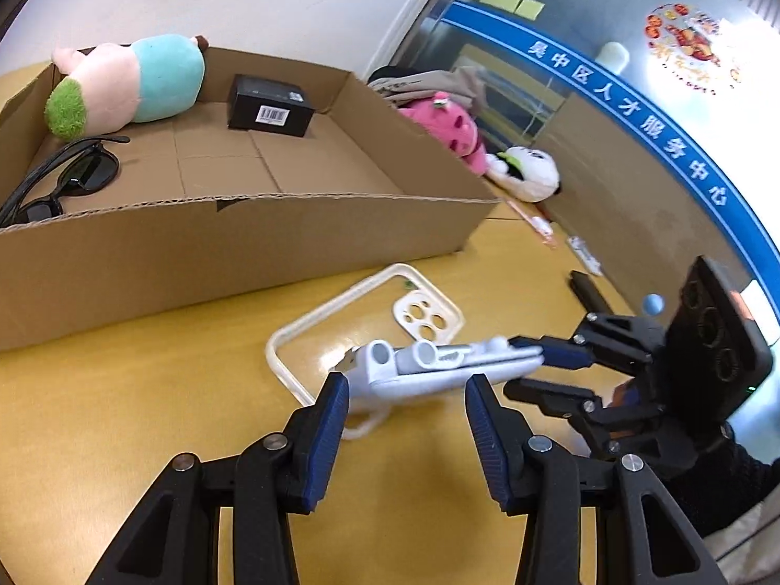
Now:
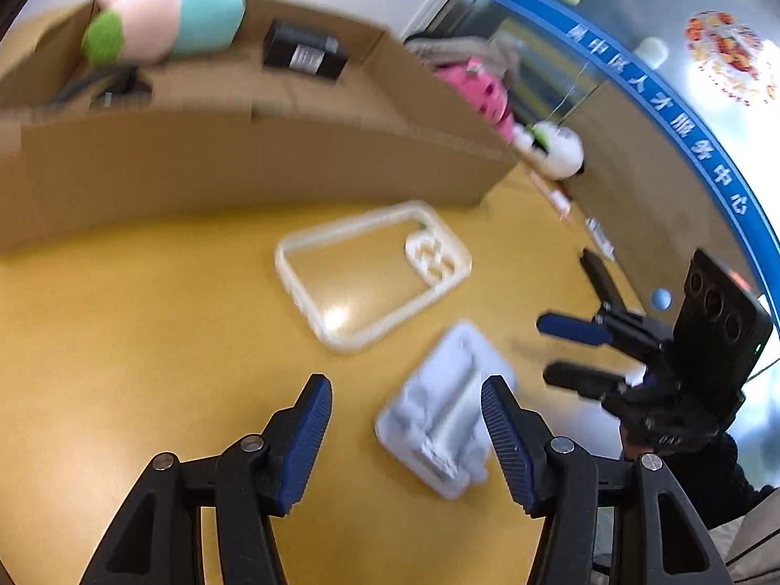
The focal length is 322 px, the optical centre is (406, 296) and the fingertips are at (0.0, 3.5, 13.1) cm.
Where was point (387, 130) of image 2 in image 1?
[361, 196]
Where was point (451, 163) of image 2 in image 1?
[432, 217]
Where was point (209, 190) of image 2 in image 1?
[186, 284]
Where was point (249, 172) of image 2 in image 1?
[224, 260]
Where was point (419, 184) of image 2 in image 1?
[400, 242]
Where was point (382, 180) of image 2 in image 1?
[362, 245]
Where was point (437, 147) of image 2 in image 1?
[415, 202]
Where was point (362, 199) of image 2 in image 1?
[343, 270]
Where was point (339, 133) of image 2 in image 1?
[311, 207]
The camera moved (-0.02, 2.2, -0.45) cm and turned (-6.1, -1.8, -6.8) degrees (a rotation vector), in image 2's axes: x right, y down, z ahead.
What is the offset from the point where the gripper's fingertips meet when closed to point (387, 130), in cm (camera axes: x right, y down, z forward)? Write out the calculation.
Match in image 1: (361, 196)
Lens distortion: too large to triangulate
Depth by eye ≈ 16.9 cm
Right of the camera ≈ -1.1 cm
Down from the camera ≈ -9.6 cm
Offset = (right, down, depth) − fingertips = (-1.1, -9.6, 16.9) − (0.0, 3.5, 13.1) = (-1.1, -13.1, 3.8) cm
Would the fingertips close on that exact spot? no
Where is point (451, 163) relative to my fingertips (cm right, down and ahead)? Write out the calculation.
Match in image 1: (432, 217)
Lens distortion: too large to triangulate
Depth by eye ≈ 23.8 cm
Right of the camera ≈ 3.6 cm
Down from the camera ≈ -10.5 cm
Offset = (right, down, depth) − fingertips = (3.6, -10.5, 23.8) − (0.0, 3.5, 13.1) = (3.6, -14.0, 10.7) cm
Would the fingertips close on that exact spot? no
